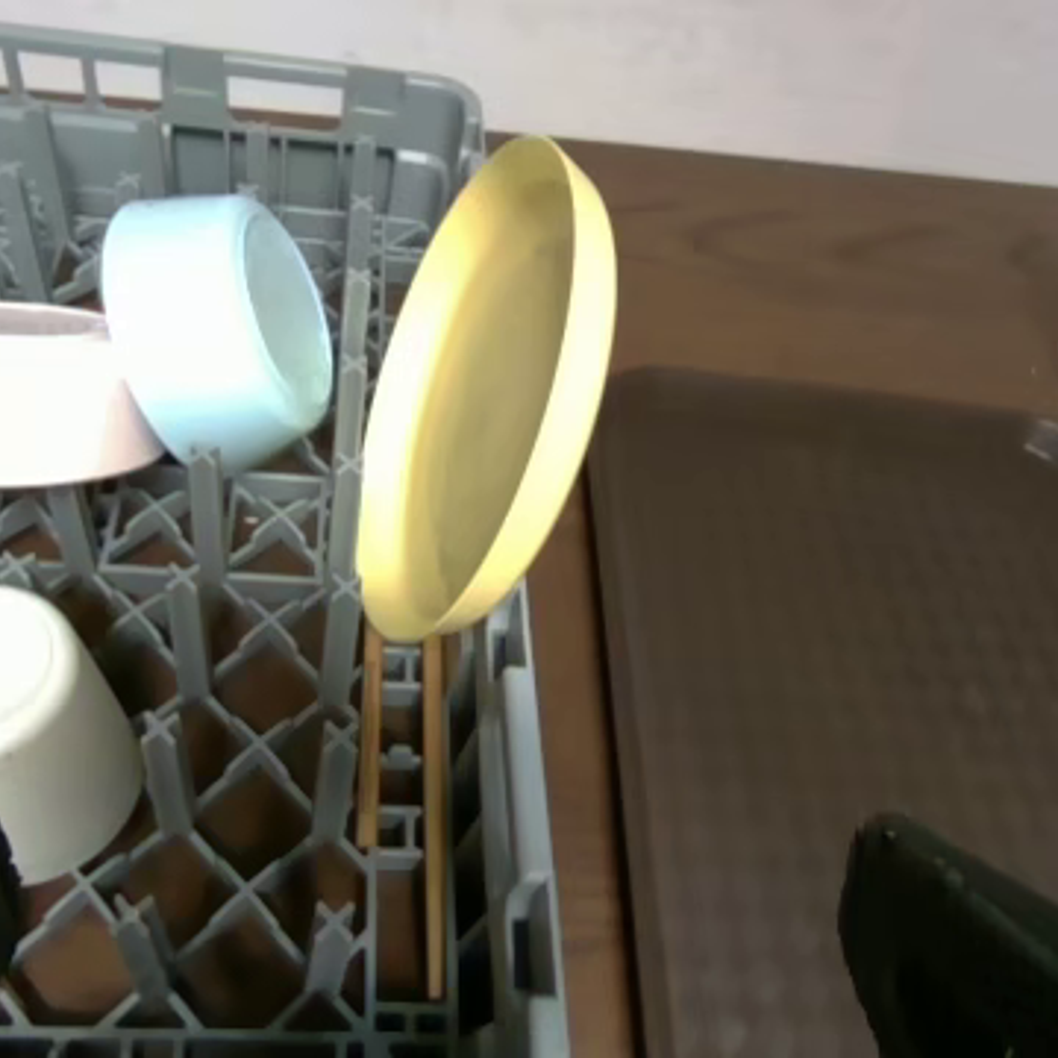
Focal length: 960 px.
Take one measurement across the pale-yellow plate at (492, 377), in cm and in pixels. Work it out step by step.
Actual span ≈ 17.0 cm
Opposite edges: (417, 640), (558, 148)
Apparent span = √((558 - 417)² + (640 - 148)²) = 512 px
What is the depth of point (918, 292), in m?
0.615
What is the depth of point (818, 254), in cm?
62.5
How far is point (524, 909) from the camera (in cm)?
27.1
